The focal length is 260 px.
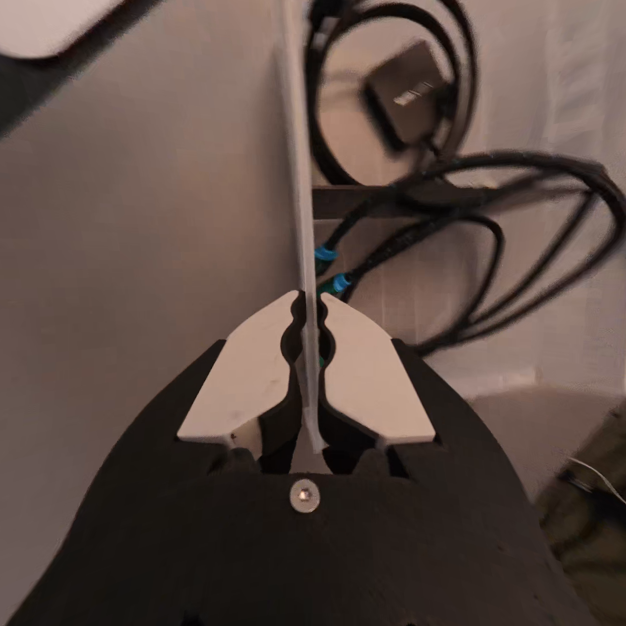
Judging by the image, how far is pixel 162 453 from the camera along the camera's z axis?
0.199 ft

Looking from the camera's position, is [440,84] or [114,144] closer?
[114,144]

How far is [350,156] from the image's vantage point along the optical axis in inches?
8.59

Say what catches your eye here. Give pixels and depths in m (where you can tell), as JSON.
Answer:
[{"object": "translucent plastic bin", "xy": [298, 169], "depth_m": 0.137}, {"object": "dark bar", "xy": [352, 202]}]

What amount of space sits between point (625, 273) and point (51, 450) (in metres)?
0.580

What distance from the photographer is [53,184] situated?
17.7 cm

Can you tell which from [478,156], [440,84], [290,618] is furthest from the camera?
[440,84]

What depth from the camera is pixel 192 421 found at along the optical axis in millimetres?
68

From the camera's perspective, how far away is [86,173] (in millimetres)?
181

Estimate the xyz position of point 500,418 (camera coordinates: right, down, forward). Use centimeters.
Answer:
(20.3, 11.4, 28.5)

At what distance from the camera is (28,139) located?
172 mm

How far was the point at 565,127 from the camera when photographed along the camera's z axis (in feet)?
0.852

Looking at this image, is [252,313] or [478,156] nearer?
[478,156]

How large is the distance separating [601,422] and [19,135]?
2.003ft

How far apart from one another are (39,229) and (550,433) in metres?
0.515

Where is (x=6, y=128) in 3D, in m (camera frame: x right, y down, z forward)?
(-0.196, -0.118, 0.168)

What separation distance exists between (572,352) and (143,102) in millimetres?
466

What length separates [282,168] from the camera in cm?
20.8
